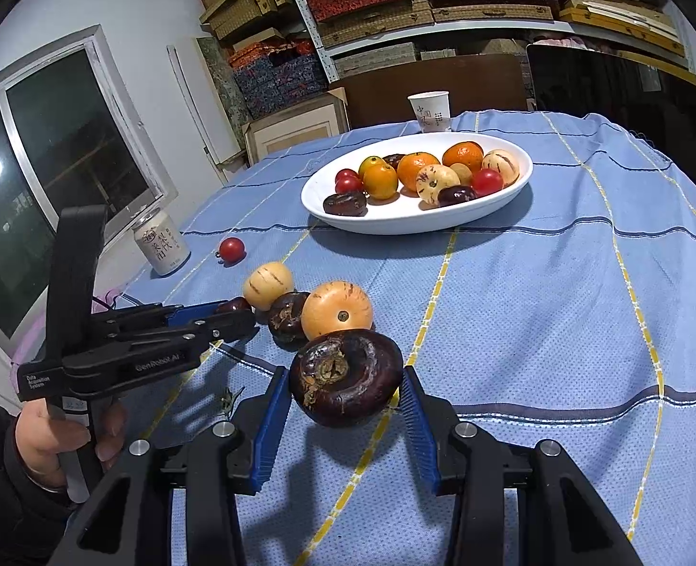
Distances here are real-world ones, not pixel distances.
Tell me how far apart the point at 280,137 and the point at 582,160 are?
1.45 metres

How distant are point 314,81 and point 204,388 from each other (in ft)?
5.17

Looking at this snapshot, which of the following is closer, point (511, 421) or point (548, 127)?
point (511, 421)

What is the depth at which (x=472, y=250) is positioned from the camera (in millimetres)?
217

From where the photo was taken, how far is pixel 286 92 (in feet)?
4.49

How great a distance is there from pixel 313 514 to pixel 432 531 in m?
0.06

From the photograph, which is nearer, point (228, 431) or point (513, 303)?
point (228, 431)

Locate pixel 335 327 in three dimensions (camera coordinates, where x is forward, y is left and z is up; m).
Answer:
(0.166, 0.007, -0.025)

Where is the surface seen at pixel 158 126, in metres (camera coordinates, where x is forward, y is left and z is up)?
(1.089, 0.935, 0.797)

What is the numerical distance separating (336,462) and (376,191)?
0.813ft

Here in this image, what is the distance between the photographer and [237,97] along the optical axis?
1.44 meters

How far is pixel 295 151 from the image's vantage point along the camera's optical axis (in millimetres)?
680

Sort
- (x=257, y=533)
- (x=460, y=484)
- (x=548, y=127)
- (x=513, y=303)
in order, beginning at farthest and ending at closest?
1. (x=548, y=127)
2. (x=513, y=303)
3. (x=257, y=533)
4. (x=460, y=484)

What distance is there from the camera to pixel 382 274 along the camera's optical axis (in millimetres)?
228

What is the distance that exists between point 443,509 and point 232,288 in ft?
0.87

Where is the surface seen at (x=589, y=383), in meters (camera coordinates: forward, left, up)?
(0.109, -0.127, -0.051)

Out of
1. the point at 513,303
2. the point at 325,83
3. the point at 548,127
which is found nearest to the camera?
the point at 513,303

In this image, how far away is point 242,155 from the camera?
156.9 cm

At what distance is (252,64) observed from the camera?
129.3 centimetres

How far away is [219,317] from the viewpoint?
189 mm

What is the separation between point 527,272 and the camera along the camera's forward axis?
0.593ft

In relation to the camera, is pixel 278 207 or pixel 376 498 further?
pixel 278 207

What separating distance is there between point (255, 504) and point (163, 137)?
1.58 meters
